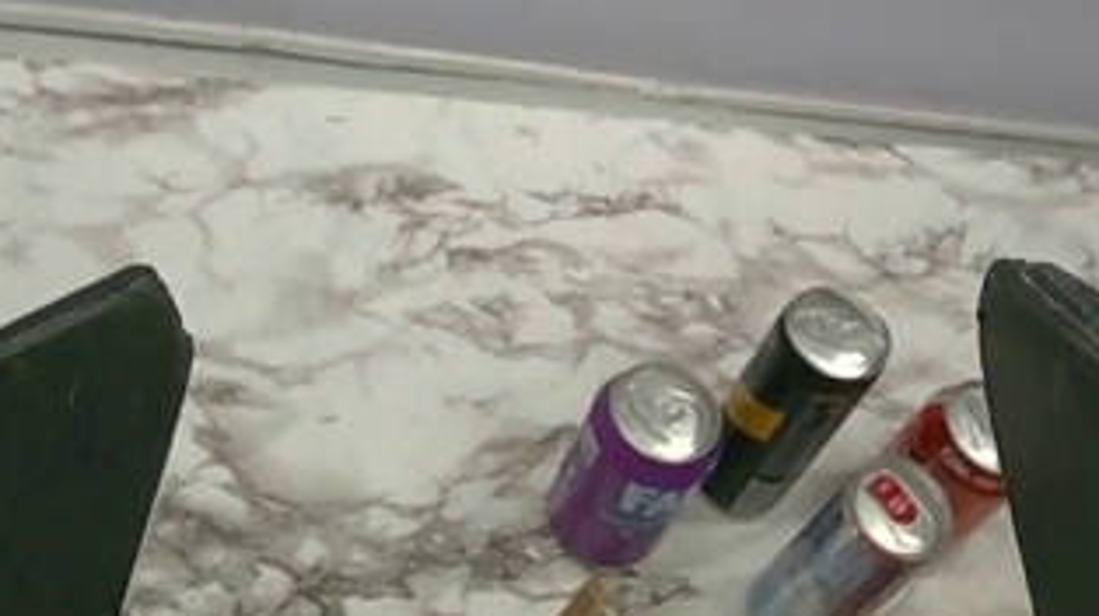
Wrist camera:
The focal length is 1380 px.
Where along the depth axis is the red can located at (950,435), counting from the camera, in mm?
About 691 mm.
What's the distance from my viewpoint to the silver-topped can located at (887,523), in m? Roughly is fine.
About 0.62 m.
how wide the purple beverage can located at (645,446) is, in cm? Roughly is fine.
About 6 cm.
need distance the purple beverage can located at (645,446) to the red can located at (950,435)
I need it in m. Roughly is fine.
About 0.17 m.
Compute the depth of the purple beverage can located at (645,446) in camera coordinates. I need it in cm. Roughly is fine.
About 63 cm.
